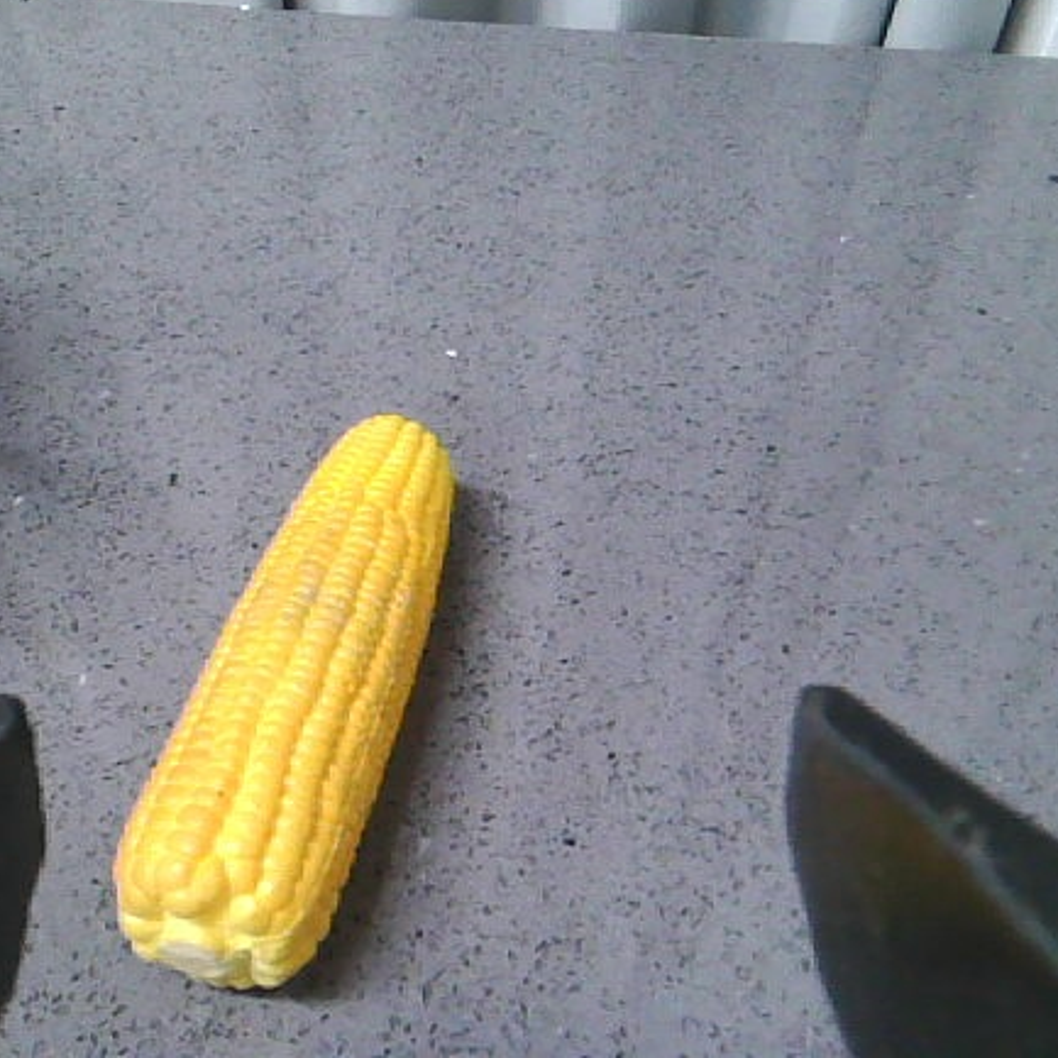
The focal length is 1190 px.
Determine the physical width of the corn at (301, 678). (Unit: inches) Close to 1.9 in.
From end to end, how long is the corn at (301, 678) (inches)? Probably 6.1 in.
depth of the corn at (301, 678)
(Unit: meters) The corn at (301, 678) sits about 0.267 m away.
